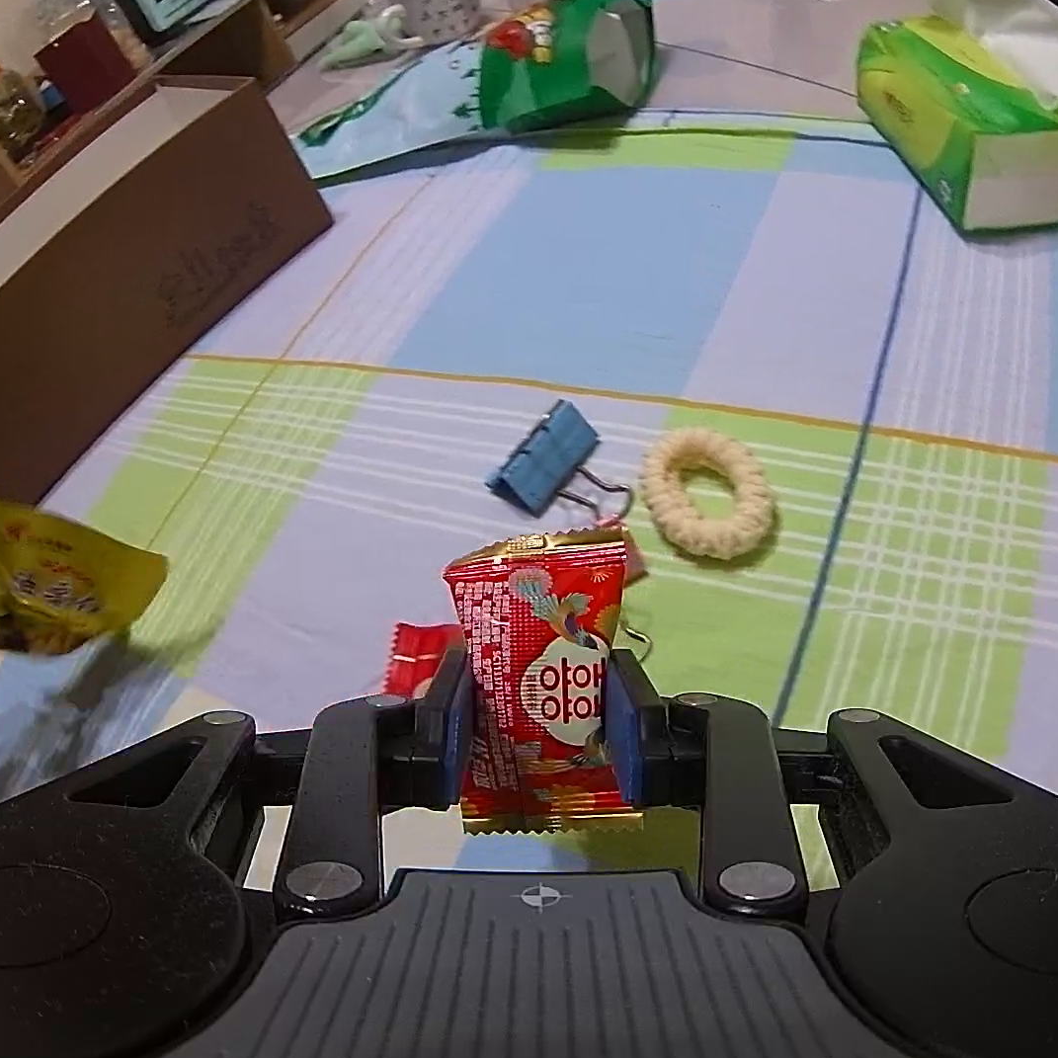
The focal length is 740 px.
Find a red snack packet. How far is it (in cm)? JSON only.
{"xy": [549, 656], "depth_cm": 13.7}
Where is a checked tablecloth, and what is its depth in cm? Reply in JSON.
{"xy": [640, 282], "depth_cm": 33.7}
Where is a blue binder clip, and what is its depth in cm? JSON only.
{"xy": [543, 455], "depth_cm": 27.9}
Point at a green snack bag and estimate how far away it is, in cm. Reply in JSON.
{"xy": [565, 65], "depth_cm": 38.6}
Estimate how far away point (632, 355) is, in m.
0.312
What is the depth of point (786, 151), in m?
0.365
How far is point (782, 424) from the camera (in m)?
0.271
